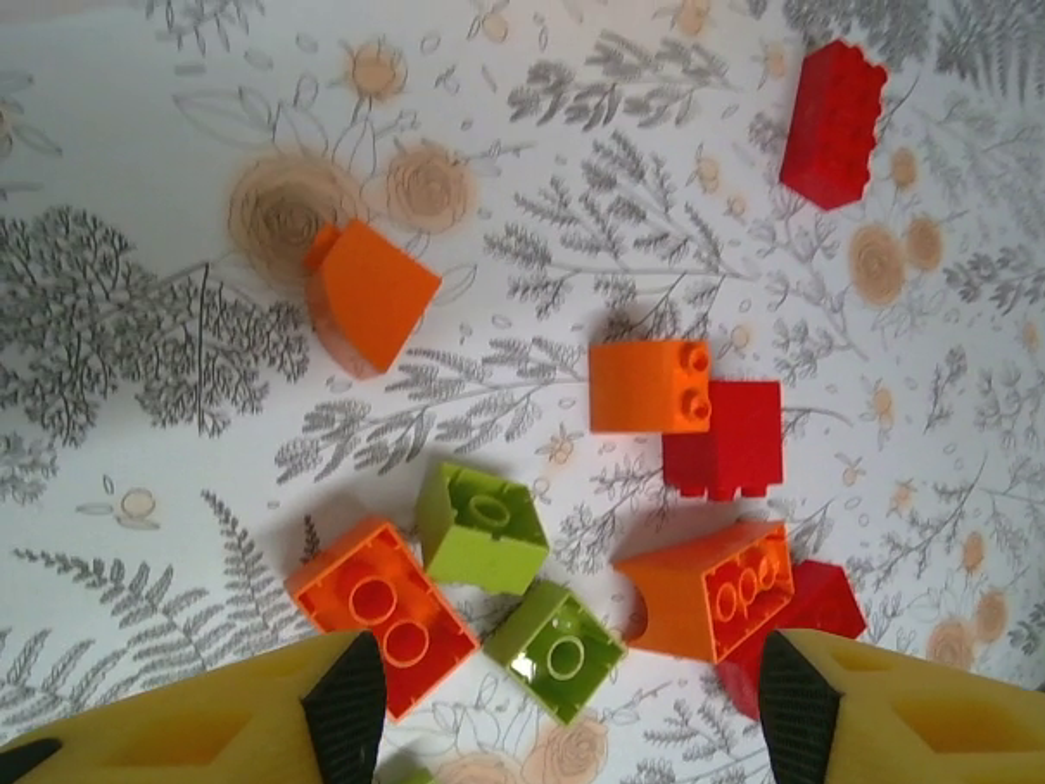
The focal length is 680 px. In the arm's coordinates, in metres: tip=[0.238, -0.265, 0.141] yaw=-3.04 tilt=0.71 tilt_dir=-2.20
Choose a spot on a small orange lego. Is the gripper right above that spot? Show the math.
Small orange lego: at (363, 586)
Spot straight below the gripper: (379, 559)
Error right in the picture ≈ -0.004 m
Error up in the picture ≈ -0.007 m
Picture right, in the arm's axes = (cos(yaw), sin(yaw)) = (cos(-3.04), sin(-3.04)) = (-0.995, -0.101)
Picture up, in the arm's axes = (-sin(yaw), cos(yaw)) = (0.101, -0.995)
Move = error right · picture right + error up · picture up = -0.004 · (-0.995, -0.101) + (-0.007) · (0.101, -0.995) = (0.003, 0.007) m
Goal = tip + move = (0.238, -0.265) + (0.003, 0.007) = (0.241, -0.258) m
Length of the move = √(0.003² + 0.007²) = 0.008 m
Lined up (within 0.02 m)? 0.008 < 0.02, so yes
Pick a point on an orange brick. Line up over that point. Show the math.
Orange brick: at (370, 292)
Spot straight below the gripper: (379, 559)
Error right in the picture ≈ -0.005 m
Error up in the picture ≈ 0.072 m
Picture right, in the arm's axes = (cos(yaw), sin(yaw)) = (cos(-3.04), sin(-3.04)) = (-0.995, -0.101)
Picture up, in the arm's axes = (-sin(yaw), cos(yaw)) = (0.101, -0.995)
Move = error right · picture right + error up · picture up = -0.005 · (-0.995, -0.101) + 0.072 · (0.101, -0.995) = (0.012, -0.071) m
Goal = tip + move = (0.238, -0.265) + (0.012, -0.071) = (0.250, -0.336) m
Length of the move = √(0.012² + (-0.071)²) = 0.072 m
Lined up to begin with (within 0.02 m)? 0.072 ≥ 0.02, so no
